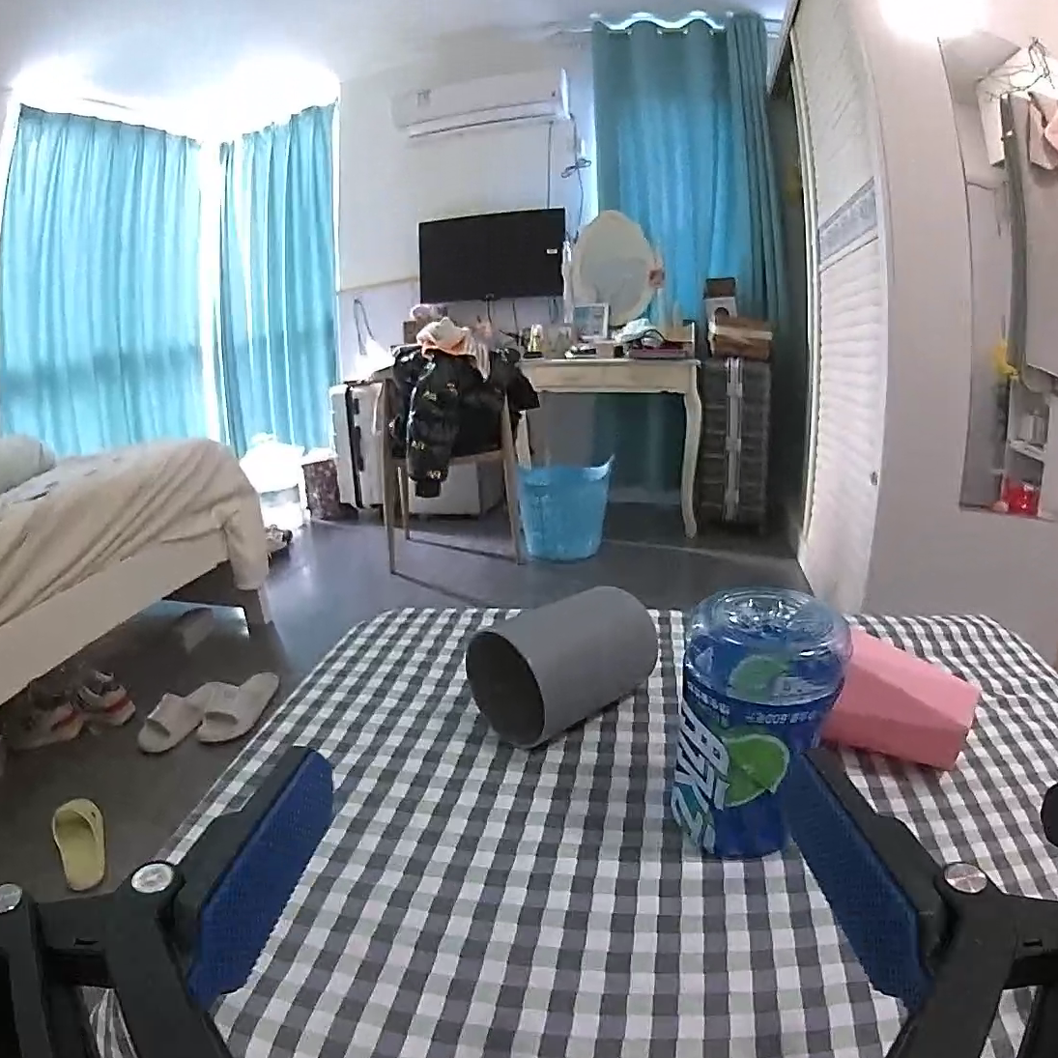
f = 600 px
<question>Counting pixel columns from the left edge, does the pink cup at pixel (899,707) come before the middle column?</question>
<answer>No</answer>
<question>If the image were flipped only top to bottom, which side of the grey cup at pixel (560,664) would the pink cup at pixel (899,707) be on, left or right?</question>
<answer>Right</answer>
